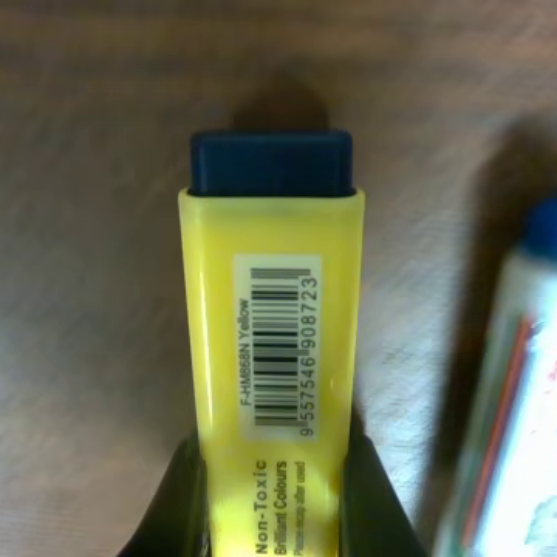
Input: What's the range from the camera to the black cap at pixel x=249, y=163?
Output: Estimated at 6.0 cm.
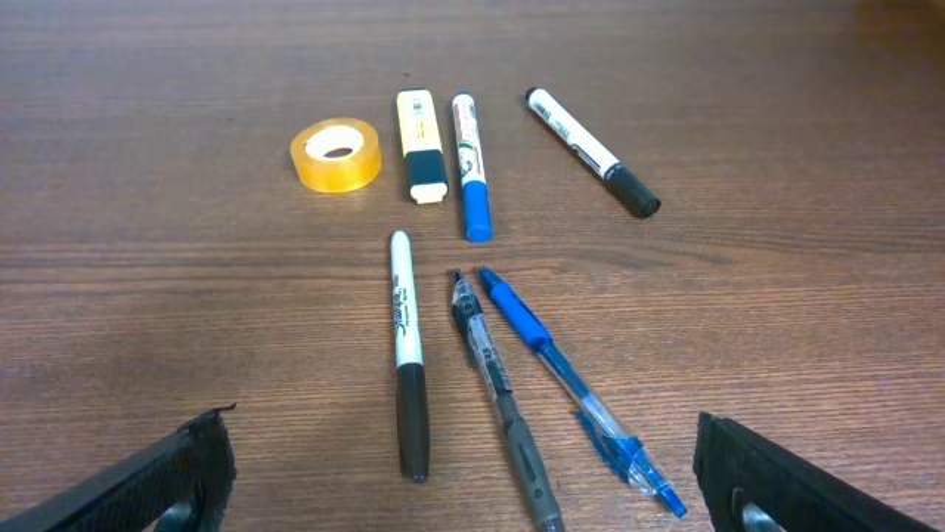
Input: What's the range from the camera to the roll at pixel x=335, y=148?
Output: Estimated at 30.8 cm.
